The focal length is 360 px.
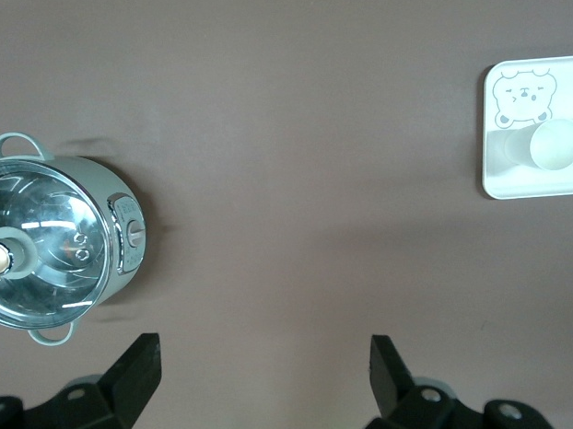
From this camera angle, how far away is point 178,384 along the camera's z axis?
2.183 ft

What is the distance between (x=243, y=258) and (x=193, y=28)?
1.257 feet

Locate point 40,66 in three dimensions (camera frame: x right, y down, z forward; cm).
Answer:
(-39.8, -24.0, 57.9)

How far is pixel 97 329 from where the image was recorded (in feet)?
2.130

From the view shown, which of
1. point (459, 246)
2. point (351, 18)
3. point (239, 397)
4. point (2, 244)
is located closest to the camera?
point (2, 244)

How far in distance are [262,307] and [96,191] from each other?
0.332 m

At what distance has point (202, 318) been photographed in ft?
2.113

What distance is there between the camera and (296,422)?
0.675m

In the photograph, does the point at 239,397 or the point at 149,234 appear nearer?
the point at 149,234

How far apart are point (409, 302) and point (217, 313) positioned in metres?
0.345

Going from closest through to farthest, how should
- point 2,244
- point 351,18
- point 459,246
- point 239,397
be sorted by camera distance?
point 2,244
point 351,18
point 459,246
point 239,397

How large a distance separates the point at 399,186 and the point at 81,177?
0.488 meters

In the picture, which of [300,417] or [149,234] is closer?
[149,234]

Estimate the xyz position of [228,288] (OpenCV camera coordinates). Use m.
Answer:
(-0.102, 0.132, 0.635)

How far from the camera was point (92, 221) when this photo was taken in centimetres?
50.2

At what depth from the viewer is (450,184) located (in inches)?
23.75

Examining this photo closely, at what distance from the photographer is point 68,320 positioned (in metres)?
0.502

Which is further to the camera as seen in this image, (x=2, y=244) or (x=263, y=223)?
(x=263, y=223)

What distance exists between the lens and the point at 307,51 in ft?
1.878

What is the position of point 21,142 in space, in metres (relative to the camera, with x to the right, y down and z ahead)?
(-0.444, -0.121, 0.597)

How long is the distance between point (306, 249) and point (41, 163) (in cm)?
41.0

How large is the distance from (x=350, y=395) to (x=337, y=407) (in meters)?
0.035

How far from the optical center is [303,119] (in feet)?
1.932
